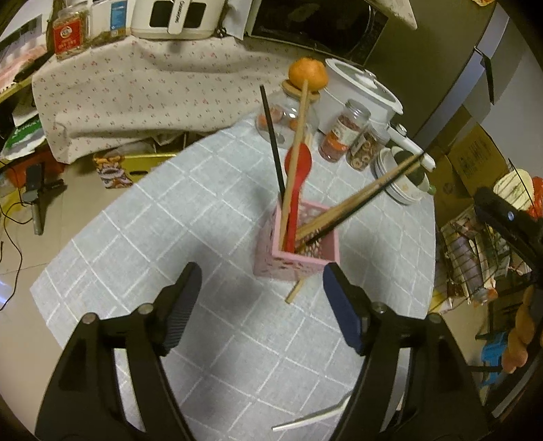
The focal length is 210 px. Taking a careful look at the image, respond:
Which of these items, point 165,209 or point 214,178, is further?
point 214,178

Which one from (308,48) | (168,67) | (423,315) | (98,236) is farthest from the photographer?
(308,48)

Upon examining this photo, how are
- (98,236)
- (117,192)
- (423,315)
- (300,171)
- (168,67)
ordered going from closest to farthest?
1. (300,171)
2. (98,236)
3. (423,315)
4. (168,67)
5. (117,192)

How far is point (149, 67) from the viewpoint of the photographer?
0.343 meters

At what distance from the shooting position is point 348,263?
1.102ft

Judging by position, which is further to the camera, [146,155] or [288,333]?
[146,155]

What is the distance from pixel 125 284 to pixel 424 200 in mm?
753

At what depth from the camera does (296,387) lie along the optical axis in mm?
214

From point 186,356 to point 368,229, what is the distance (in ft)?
1.236

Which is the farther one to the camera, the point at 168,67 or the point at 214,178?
the point at 168,67

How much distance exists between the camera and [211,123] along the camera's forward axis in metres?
0.530

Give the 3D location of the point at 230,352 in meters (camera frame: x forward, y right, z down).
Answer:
(0.219, -0.048, 0.162)

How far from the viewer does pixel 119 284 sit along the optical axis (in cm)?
21.0

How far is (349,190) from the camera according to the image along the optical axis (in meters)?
0.425

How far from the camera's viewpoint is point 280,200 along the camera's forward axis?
0.222 metres

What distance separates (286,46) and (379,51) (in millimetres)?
493

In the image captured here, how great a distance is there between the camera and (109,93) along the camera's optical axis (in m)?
0.326

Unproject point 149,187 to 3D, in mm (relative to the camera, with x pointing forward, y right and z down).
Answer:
(289, -190, -51)

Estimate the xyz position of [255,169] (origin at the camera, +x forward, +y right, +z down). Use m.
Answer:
(0.373, -0.029, -0.093)

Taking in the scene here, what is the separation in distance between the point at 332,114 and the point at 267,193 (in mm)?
268

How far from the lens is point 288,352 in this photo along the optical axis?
0.238m

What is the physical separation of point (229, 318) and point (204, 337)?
0.040 metres

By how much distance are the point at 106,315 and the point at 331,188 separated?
43.7 centimetres
